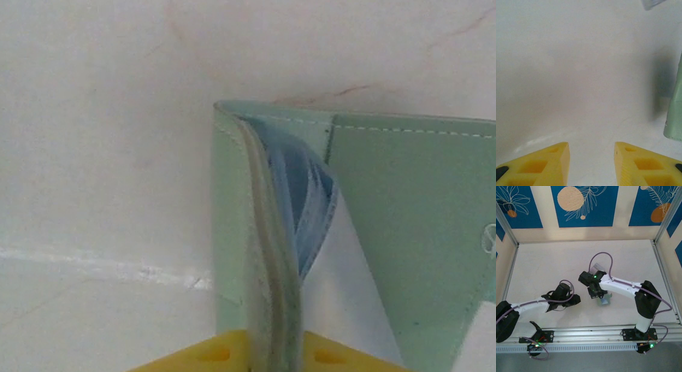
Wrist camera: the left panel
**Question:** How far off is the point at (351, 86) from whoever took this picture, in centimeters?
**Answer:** 15.6 cm.

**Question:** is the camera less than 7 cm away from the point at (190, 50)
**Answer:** No.

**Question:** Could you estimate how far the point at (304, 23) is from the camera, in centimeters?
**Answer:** 14.9 cm.

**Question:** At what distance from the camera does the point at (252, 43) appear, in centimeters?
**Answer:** 15.0 cm.

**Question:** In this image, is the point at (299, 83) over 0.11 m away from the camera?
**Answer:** Yes.

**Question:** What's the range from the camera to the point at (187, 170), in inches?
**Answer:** 6.3 in.

